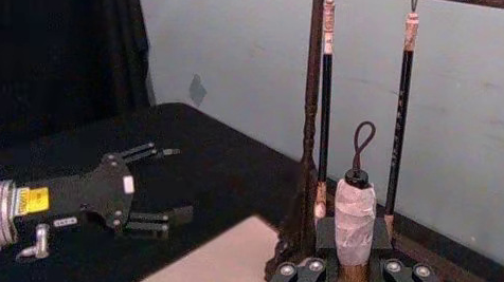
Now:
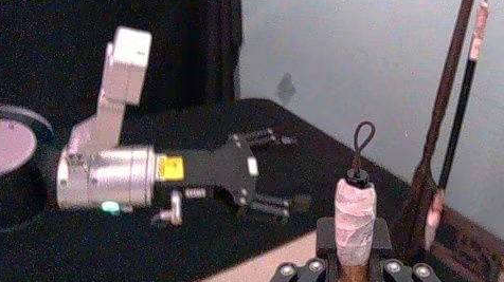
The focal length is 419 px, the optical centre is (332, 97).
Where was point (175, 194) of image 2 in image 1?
[40, 227]
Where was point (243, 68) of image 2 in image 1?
[153, 73]
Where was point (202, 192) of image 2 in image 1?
[73, 220]
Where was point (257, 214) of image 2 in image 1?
[136, 234]
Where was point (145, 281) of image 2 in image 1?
out of view
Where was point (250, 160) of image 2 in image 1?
[126, 178]
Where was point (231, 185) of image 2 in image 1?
[104, 208]
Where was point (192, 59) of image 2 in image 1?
[95, 70]
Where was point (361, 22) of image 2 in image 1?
[255, 18]
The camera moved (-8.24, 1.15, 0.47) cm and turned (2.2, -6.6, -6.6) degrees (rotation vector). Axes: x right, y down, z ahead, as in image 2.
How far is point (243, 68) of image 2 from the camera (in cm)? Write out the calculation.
Match in image 1: (153, 73)
Lens distortion: small
Corrected for the turn = (153, 73) rotated by (-2.2, 6.6, 6.6) degrees = (211, 73)
Parallax in x = 211 - 243 = -32 px
Pixels from centre = 211 - 332 = -121 px
Depth = (focal length * move right - pixels from centre * move ahead) / parallax = (419 * (-8.24) - (-121) * 0.47) / (-32) = (-3452.56 - (-56.87)) / (-32) = -3395.69 / (-32) = 106.1 cm
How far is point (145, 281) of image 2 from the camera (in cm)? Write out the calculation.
Match in image 1: out of view, so can't triangulate
Estimated depth: about 44.0 cm
